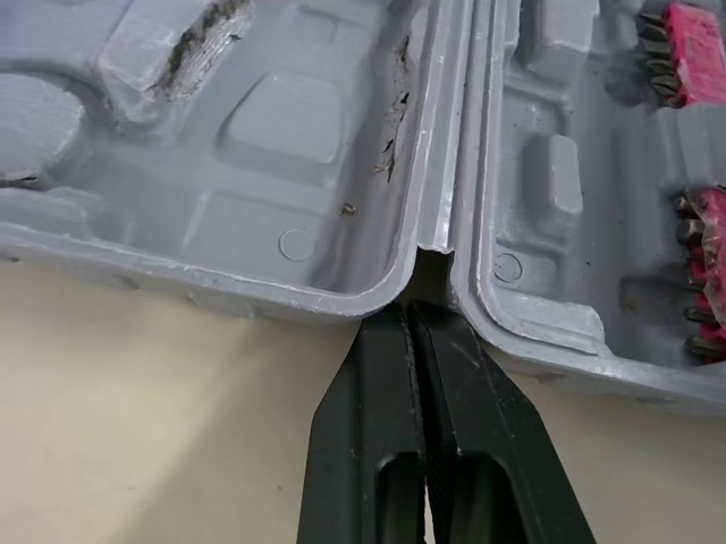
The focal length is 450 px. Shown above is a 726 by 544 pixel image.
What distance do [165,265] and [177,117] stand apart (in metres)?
0.052

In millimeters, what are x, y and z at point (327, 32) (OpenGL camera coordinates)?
(-12, 72, -129)

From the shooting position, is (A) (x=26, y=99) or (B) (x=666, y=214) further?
(B) (x=666, y=214)

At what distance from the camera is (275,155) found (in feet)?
0.355

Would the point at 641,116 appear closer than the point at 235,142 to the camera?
No

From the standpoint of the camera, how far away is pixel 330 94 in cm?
11.9

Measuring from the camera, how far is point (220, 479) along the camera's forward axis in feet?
0.294

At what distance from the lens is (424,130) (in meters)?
0.091

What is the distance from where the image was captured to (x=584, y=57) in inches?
4.91

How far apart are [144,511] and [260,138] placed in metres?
0.085

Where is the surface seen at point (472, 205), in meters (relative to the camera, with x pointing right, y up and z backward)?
(0.020, 0.014, -0.086)

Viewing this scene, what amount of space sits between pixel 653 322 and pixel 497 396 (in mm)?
69

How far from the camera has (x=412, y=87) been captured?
10.2cm

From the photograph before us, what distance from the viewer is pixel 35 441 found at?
0.285 feet

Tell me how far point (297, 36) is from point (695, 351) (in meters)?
0.131

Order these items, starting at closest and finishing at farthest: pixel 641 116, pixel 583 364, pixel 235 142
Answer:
pixel 583 364
pixel 235 142
pixel 641 116

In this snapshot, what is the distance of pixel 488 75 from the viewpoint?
10.0 centimetres
